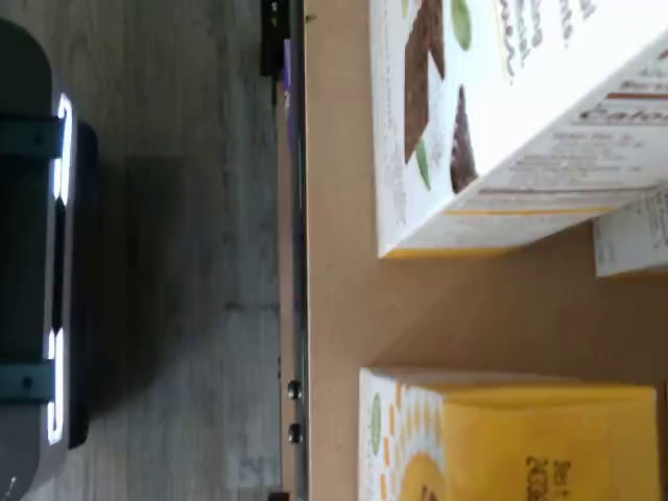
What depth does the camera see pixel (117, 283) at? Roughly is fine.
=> 95 centimetres
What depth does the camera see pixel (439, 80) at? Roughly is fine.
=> 16 centimetres
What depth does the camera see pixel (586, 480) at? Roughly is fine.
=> 12 centimetres
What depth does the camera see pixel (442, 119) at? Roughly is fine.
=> 16 centimetres
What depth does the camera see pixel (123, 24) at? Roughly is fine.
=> 100 centimetres
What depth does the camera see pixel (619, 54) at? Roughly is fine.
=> 8 centimetres
